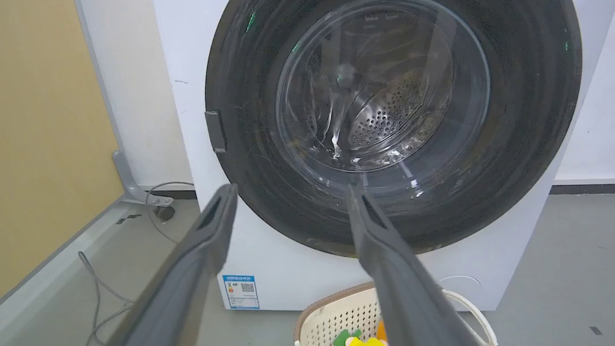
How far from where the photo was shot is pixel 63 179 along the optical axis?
76.3cm

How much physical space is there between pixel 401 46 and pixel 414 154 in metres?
0.178

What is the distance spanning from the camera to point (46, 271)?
73.4 centimetres

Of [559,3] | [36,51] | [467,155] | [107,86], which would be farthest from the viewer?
[107,86]

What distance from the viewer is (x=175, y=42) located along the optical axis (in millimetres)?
371

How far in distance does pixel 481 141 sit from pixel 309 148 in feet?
0.862

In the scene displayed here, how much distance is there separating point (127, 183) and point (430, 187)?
41.32 inches

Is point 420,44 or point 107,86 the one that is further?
point 107,86

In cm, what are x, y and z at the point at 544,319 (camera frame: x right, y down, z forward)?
(53.1, 33.0, 60.8)

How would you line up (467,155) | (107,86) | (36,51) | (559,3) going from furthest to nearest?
(107,86) → (36,51) → (467,155) → (559,3)

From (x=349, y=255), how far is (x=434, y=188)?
0.180 meters

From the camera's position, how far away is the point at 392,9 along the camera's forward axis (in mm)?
358

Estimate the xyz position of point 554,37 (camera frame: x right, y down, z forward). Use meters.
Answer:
(0.286, -0.158, 0.316)

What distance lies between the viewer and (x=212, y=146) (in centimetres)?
40.1

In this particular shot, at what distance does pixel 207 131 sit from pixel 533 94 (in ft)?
1.483

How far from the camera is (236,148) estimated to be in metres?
0.413

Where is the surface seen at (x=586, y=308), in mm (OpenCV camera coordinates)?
(649, 316, 622)

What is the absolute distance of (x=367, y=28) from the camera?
38.1 centimetres

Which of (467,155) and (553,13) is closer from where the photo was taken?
(553,13)

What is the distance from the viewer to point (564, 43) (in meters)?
0.316

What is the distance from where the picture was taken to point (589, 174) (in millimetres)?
996

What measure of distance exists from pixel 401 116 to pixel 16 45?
891 mm
